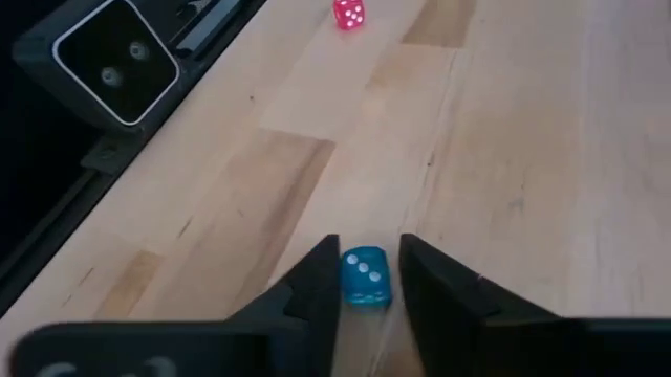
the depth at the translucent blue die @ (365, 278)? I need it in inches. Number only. 3.5
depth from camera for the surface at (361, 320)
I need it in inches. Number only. 3.5
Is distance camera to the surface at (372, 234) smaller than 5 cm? no
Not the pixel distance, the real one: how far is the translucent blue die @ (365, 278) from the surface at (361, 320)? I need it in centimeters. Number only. 1.2
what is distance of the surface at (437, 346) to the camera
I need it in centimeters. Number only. 7.5
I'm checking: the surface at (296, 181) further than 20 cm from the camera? no
